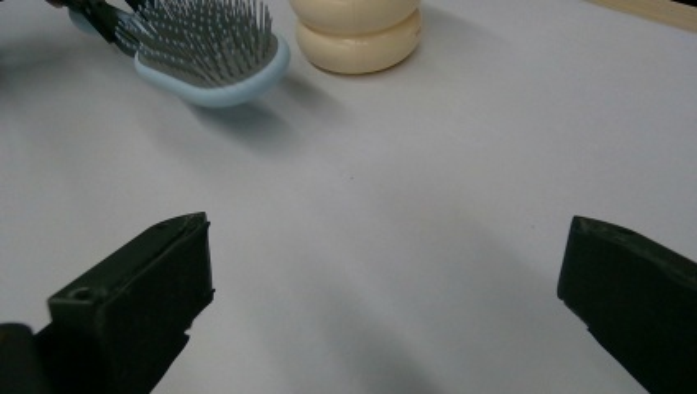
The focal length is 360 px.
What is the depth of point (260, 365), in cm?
15.6
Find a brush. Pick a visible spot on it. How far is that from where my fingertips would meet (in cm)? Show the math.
Where the fingertips would meet: pixel (376, 217), depth ~ 11.2 cm
Brush: pixel (206, 46), depth ~ 21.1 cm
Forward = object depth - fingertip depth = 21.1 - 11.2 = 9.9 cm
Right of the fingertips ~ -9.3 cm
Down from the fingertips ~ -9.6 cm
Total distance = sqrt(forward**2 + right**2 + down**2) = sqrt(9.9**2 + (-9.3)**2 + (-9.6)**2) = 16.6 cm
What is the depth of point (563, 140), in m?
0.221
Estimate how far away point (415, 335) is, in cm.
15.8
